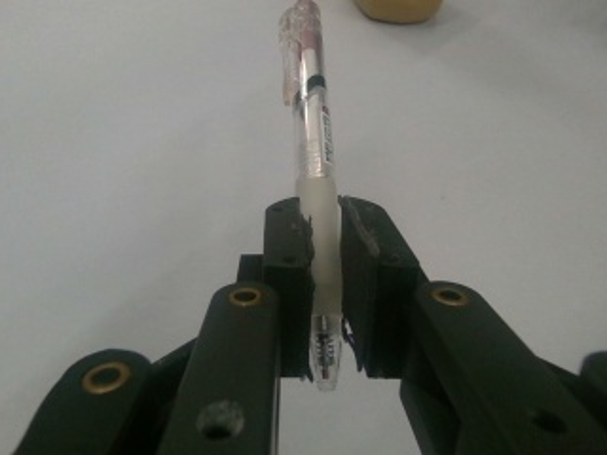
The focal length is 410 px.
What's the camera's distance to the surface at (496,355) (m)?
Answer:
I'd say 0.062m.
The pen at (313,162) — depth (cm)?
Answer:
11.2cm.
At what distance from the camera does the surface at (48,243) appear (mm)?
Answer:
Roughly 183mm.
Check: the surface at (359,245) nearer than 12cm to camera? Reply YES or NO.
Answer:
YES
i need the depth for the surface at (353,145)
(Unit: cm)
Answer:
The surface at (353,145) sits about 24.1cm away.
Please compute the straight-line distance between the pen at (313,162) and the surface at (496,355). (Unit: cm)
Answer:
Best guess: 6.7cm.
